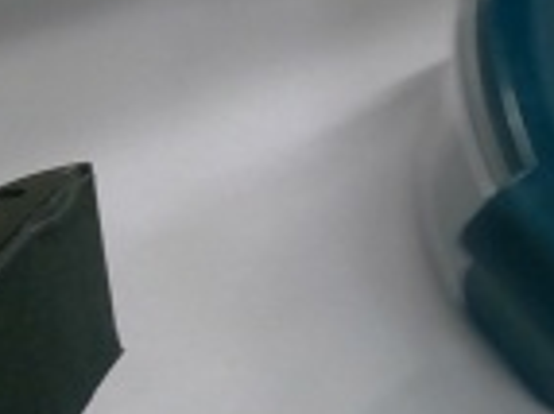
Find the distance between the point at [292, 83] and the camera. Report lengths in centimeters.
About 23 centimeters from the camera.
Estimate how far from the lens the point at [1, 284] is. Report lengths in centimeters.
Roughly 8 centimeters from the viewpoint.
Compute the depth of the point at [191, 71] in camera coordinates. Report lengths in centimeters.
About 22 centimeters.
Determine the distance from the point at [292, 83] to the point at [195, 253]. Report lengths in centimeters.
Close to 6 centimeters.
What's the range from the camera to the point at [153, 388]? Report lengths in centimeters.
18 centimeters or so.
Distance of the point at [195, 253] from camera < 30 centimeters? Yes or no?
yes
